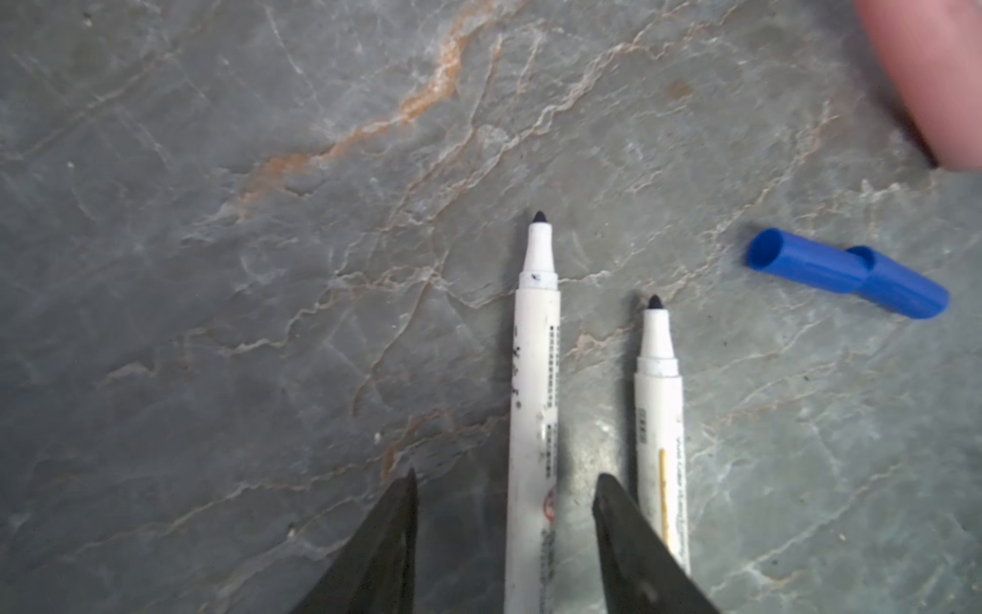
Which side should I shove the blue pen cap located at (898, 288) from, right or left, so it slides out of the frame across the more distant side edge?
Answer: right
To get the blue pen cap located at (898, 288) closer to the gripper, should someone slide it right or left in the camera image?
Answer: left
